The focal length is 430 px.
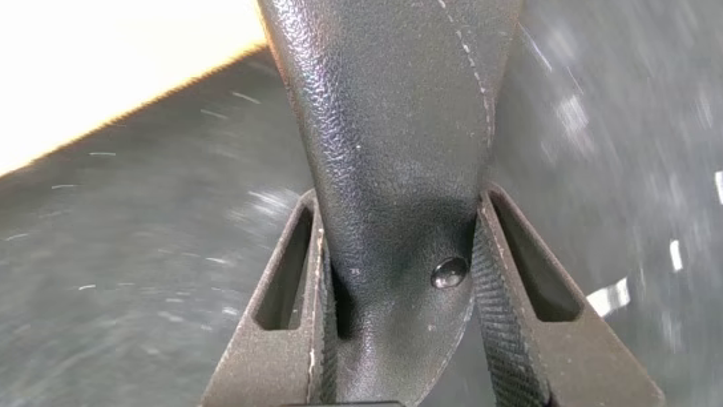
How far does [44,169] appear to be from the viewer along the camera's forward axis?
0.747 ft

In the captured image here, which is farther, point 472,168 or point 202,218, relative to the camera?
point 202,218

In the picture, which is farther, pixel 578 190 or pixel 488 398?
pixel 488 398

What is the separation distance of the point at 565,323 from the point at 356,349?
0.166ft

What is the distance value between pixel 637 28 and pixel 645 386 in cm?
22.6

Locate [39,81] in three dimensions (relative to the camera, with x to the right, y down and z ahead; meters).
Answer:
(-0.159, -0.060, 0.211)

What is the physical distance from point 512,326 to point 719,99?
9.67 inches

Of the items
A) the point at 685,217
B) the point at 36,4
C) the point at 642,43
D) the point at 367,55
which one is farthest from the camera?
the point at 685,217

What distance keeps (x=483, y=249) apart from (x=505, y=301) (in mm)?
16

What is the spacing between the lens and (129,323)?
240 millimetres

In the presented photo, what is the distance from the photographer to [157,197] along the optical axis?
0.234m

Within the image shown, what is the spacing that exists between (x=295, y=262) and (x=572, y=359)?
0.181 feet

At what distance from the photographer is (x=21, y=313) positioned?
0.776ft

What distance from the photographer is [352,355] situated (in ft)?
0.350

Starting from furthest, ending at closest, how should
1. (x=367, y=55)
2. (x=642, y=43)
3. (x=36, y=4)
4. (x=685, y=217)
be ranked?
(x=685, y=217)
(x=642, y=43)
(x=36, y=4)
(x=367, y=55)

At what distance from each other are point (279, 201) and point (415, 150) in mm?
163

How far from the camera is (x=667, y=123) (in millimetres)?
236

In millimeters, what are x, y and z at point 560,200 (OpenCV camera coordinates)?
(112, -2, 242)

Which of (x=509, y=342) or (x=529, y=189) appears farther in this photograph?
(x=529, y=189)

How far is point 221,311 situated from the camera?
0.792ft

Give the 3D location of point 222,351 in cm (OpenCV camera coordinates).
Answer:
(-8.0, 8.5, 24.5)

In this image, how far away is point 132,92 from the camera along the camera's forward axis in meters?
0.216

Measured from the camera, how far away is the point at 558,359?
6.8 centimetres
